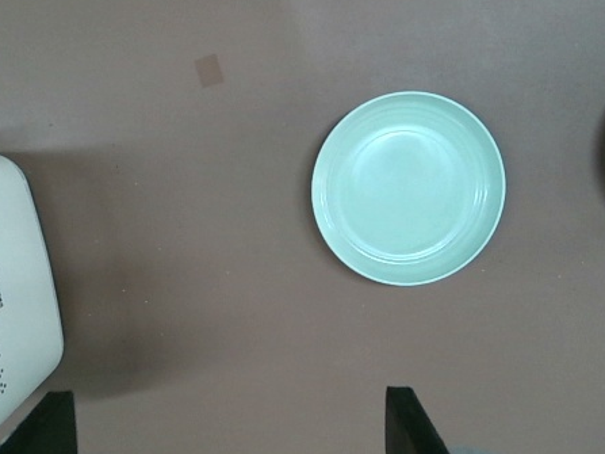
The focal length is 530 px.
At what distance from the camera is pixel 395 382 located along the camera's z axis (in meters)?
0.595

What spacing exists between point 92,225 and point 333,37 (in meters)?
0.322

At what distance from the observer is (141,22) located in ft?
1.710

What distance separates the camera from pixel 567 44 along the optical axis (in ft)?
1.817

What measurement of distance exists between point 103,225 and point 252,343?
20.5 centimetres

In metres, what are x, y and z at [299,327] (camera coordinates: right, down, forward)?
(-0.004, 0.109, 0.579)

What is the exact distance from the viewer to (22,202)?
0.498 meters

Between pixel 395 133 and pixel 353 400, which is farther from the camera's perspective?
pixel 353 400

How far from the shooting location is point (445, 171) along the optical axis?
557mm

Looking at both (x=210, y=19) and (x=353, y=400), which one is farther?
(x=353, y=400)

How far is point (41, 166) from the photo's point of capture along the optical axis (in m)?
0.535

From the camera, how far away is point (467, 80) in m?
0.553

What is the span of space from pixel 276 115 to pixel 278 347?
0.250 m

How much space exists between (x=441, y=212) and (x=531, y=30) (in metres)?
0.209

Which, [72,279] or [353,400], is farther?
[353,400]

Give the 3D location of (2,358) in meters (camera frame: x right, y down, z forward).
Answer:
(-0.247, 0.108, 0.419)

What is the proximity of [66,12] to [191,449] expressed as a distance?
0.490m

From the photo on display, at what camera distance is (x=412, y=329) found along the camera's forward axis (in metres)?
0.587

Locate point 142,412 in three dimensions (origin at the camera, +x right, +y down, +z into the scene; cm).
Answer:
(-17.8, 20.6, 58.1)

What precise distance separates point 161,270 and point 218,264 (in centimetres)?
6.2

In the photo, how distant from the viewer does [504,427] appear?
610mm
